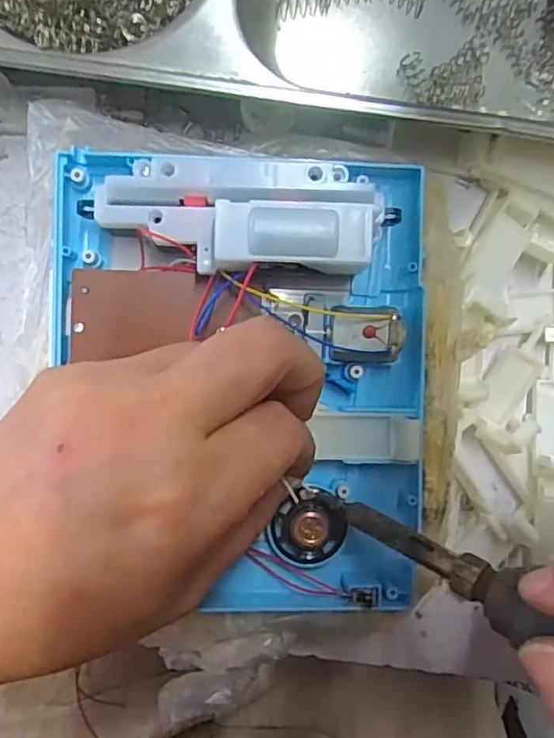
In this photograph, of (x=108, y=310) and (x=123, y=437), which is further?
(x=108, y=310)

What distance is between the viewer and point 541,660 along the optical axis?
151mm

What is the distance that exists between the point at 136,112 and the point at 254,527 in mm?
174

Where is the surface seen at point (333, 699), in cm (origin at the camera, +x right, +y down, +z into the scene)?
(3.1, 18.2, 33.4)

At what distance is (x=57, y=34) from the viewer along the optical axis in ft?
0.708

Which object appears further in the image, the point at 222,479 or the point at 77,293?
the point at 77,293

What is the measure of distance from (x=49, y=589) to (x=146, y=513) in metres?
0.032

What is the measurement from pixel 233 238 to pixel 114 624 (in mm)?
117

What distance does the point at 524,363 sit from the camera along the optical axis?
0.259m

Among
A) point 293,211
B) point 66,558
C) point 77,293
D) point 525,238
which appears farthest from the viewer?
point 525,238

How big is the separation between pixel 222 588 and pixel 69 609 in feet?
0.258

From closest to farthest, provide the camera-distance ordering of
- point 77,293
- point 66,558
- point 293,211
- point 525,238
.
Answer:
1. point 66,558
2. point 293,211
3. point 77,293
4. point 525,238

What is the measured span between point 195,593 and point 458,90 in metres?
0.223

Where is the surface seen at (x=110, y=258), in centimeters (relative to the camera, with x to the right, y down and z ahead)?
(-6.2, -4.1, 22.7)

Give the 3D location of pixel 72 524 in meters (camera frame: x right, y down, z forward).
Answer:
(-0.051, 0.039, 0.152)

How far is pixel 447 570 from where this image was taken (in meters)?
0.183

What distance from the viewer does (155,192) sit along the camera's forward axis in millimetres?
206

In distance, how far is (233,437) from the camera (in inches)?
6.54

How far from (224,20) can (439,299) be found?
128mm

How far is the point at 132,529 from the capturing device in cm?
15.0

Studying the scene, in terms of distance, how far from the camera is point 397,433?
224 millimetres

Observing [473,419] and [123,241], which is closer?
[123,241]

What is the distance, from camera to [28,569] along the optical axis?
0.502 ft
